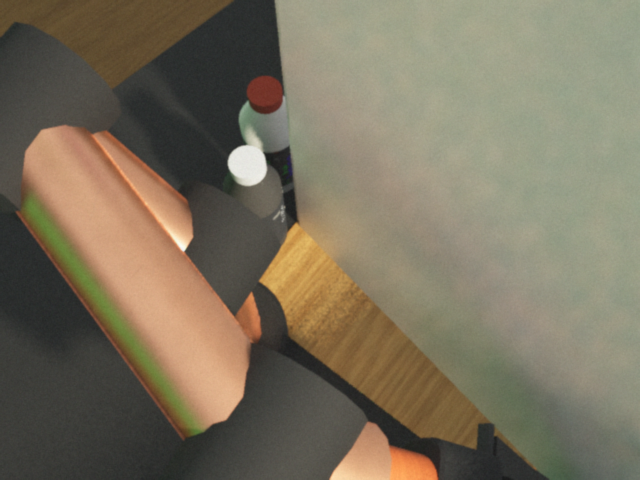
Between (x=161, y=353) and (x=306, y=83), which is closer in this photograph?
(x=161, y=353)

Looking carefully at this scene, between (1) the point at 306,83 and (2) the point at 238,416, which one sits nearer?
(2) the point at 238,416

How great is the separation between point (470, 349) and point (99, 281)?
0.30 meters

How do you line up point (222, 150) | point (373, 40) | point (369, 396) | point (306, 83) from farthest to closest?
point (222, 150), point (369, 396), point (306, 83), point (373, 40)

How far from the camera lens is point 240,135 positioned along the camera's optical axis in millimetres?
830

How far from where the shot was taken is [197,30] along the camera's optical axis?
88.0 centimetres

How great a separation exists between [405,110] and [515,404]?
29.7 centimetres

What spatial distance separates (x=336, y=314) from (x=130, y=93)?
329 mm

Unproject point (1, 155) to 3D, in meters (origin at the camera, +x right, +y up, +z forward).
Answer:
(-0.180, 0.048, 0.450)

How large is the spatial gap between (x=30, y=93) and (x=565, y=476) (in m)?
0.50

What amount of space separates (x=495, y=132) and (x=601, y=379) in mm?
180

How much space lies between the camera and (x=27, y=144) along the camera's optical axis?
45.9 centimetres

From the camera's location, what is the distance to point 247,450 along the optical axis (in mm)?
419

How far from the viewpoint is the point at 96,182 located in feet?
1.51

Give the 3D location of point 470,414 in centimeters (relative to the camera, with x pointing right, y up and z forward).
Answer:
(13.6, -15.7, 71.9)

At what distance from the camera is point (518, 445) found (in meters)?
0.70

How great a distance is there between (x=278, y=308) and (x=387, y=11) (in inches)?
15.36

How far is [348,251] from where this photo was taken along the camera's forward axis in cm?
71.0

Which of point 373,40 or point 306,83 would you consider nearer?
point 373,40

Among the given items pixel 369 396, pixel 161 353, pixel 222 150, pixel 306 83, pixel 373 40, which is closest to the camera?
pixel 373 40

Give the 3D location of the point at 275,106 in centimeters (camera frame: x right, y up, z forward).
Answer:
(-3.8, 11.3, 67.7)

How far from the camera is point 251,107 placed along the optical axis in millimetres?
684

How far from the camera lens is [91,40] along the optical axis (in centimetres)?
199.0
